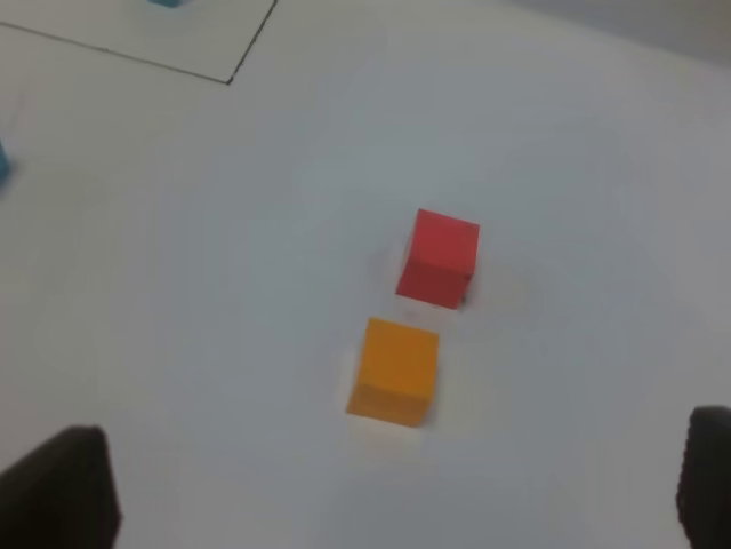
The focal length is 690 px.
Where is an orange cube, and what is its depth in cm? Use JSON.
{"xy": [394, 371], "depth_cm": 35.6}
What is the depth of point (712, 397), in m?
0.433
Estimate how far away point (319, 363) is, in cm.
39.5
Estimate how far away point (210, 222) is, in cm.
44.1
